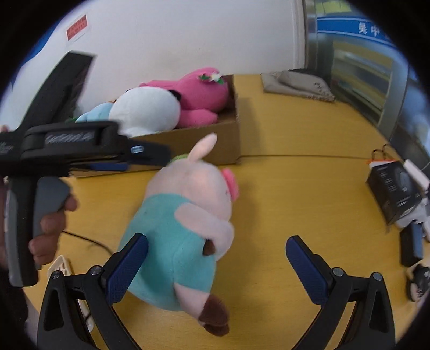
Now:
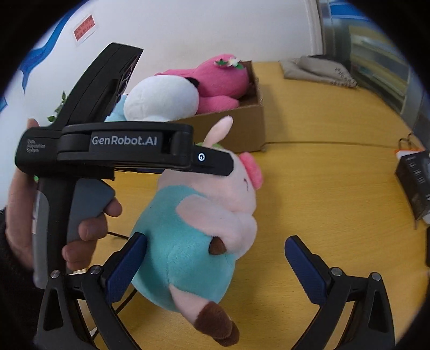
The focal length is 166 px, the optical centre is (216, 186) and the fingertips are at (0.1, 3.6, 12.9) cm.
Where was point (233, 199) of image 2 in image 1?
[217, 207]
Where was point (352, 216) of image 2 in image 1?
[324, 223]
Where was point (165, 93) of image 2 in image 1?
[149, 105]
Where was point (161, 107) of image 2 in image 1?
[145, 118]
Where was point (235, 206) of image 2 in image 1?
[219, 214]
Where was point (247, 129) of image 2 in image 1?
[224, 143]
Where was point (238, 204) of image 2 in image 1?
[221, 212]
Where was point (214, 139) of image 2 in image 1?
[200, 154]
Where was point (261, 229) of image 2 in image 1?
[238, 234]
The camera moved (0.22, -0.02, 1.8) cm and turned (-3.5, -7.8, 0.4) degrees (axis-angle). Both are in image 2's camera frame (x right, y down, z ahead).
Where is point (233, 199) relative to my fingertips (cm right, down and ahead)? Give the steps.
In image 1: (217, 207)
Lens distortion: small
With the camera's turn undone = (217, 207) rotated by (3.5, 7.8, -0.4) degrees = (240, 197)
Parallax in x = 240 - 233 = 7 px, too small to triangulate
Depth ≈ 12.5 cm
Right of the camera = (x - centre x) · depth / focal length = (233 - 216) · 12.5 / 166 = 1.3 cm
Down from the camera = (y - centre y) · depth / focal length = (199 - 186) · 12.5 / 166 = 1.0 cm
Offset = (right, down, depth) - fingertips = (1.3, 1.0, 12.5) - (0.1, 3.6, 12.9) = (1.2, -2.6, -0.4) cm
Would the fingertips close on that exact spot? no
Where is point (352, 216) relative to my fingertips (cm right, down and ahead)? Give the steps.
In image 1: (324, 223)
Lens distortion: too large to triangulate
Depth ≈ 15.5 cm
Right of the camera ≈ 17.4 cm
Down from the camera ≈ 3.9 cm
Offset = (right, down, depth) - fingertips = (17.4, 3.9, 15.5) - (0.1, 3.6, 12.9) = (17.3, 0.3, 2.6) cm
Would the fingertips close on that exact spot? no
